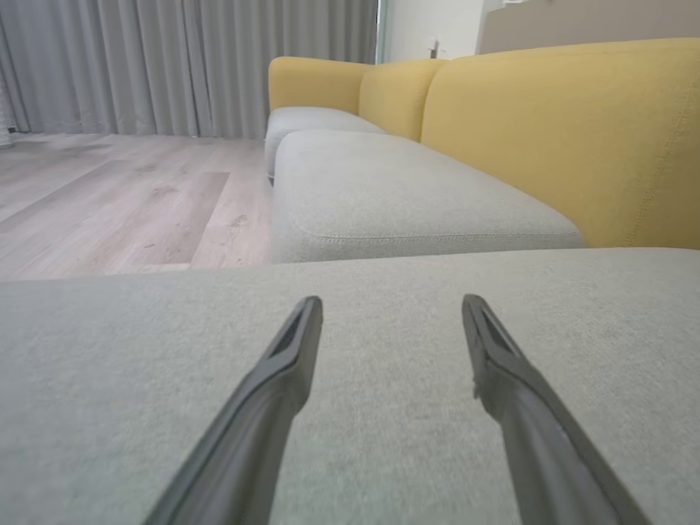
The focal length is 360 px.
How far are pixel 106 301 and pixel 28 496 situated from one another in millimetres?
164

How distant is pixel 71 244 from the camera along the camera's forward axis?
1215 millimetres

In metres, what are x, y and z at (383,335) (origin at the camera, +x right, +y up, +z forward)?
(0.022, -0.048, 0.231)

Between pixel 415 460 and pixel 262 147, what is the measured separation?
306.8cm

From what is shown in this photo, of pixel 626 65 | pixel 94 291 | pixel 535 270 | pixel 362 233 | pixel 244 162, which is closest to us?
pixel 94 291

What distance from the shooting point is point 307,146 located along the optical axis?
1041 mm

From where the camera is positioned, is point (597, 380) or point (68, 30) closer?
point (597, 380)

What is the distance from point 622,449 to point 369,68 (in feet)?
8.864

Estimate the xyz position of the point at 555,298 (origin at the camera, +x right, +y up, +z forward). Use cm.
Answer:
(17.3, -3.0, 28.2)

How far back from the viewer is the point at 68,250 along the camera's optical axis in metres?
1.176

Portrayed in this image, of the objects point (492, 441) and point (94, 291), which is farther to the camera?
point (94, 291)

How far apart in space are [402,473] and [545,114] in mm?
880

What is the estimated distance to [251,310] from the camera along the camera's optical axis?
26.1 centimetres

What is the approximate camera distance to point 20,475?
0.486 ft

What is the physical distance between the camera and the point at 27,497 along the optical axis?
0.139 m

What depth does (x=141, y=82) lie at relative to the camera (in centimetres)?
307.4

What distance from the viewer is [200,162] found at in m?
2.349

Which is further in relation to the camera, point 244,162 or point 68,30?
point 68,30

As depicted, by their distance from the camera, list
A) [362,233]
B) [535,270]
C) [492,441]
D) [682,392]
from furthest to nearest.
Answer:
[362,233] > [535,270] > [682,392] > [492,441]

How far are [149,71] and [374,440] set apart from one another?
3.682 m

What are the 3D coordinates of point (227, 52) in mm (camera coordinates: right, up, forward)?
(-1007, 1732, 3092)

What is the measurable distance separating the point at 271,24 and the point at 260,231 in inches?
99.24

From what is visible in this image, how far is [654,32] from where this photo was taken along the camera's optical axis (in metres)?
0.807
